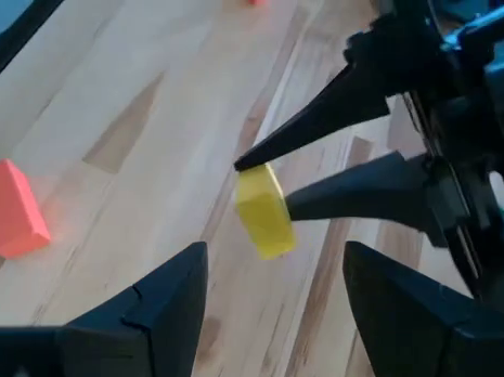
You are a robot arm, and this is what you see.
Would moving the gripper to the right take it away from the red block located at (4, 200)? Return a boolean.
true
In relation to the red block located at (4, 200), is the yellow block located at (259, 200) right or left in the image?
right
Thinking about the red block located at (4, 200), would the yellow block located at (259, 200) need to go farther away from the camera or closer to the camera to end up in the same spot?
farther
